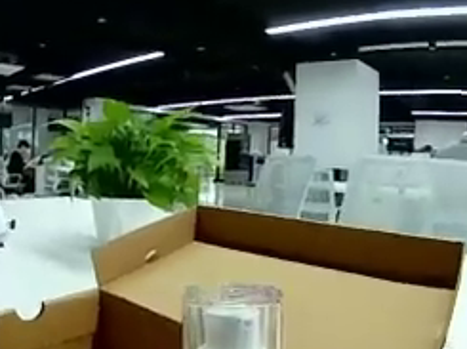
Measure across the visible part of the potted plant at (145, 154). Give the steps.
Physical span ≈ 28.3 cm
Edges: (73, 187), (191, 133)
Span in pixels = √((191 - 73)² + (187 - 133)²) = 130 px
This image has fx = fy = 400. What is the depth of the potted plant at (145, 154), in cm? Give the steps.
Distance = focal length × physical span / span in pixels = 400 × 28.3 / 130 = 87.1 cm
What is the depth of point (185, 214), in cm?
46.3
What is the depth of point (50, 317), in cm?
31.6
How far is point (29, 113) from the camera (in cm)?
518.1
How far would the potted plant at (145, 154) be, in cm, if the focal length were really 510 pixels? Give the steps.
Distance = focal length × physical span / span in pixels = 510 × 28.3 / 130 = 111.0 cm
